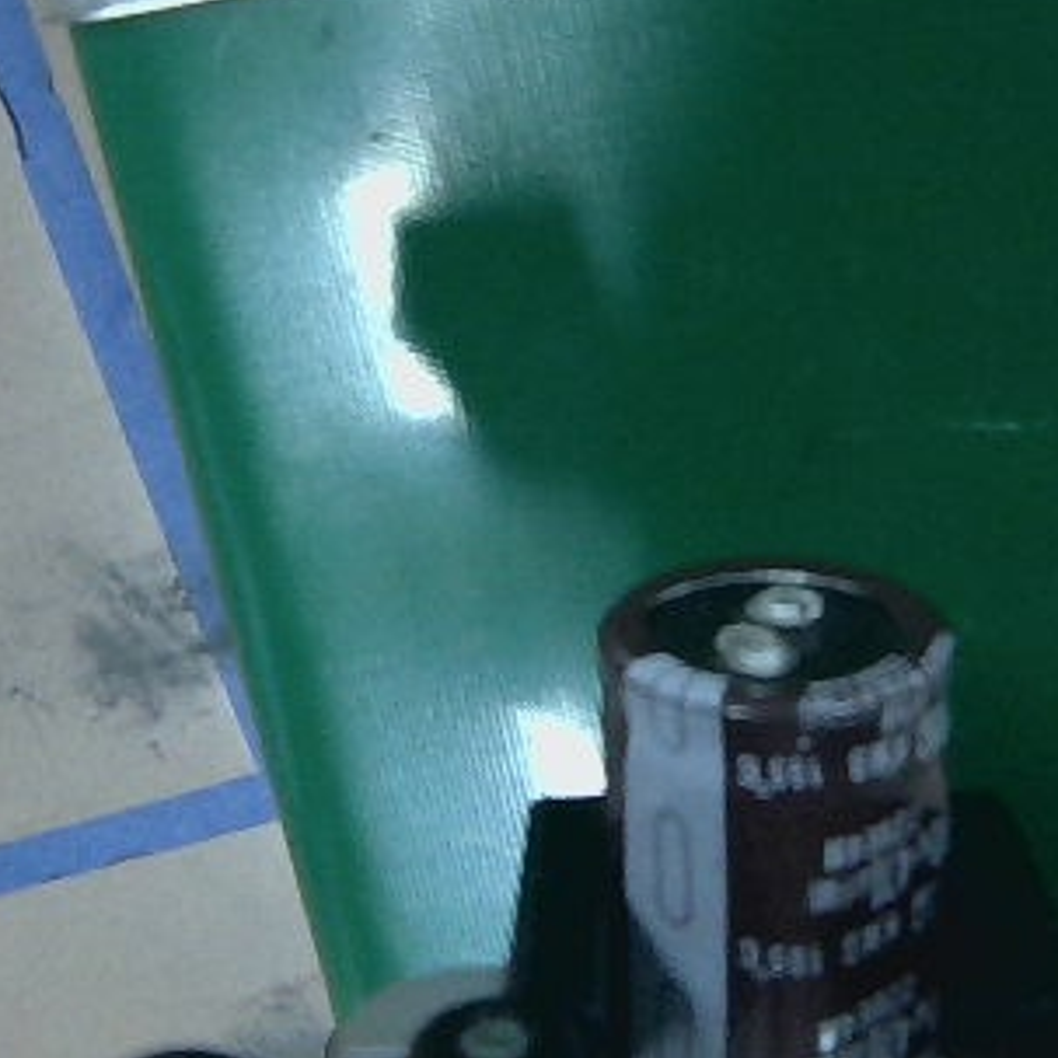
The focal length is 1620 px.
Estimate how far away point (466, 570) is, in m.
0.206
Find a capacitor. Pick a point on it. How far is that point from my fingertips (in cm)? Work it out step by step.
Where the fingertips would meet: at (762, 896), depth ≈ 16.0 cm
Capacitor: at (773, 693), depth ≈ 12.9 cm
Ahead = object depth - fingertip depth = 12.9 - 16.0 = -3.1 cm
Right of the fingertips ≈ -0.2 cm
Down from the fingertips ≈ -2.8 cm
Total distance = √(ahead² + right² + down²) = √((-3.1)² + (-0.2)² + (-2.8)²) = 4.2 cm
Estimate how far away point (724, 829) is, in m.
0.131
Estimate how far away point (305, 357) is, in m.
0.199
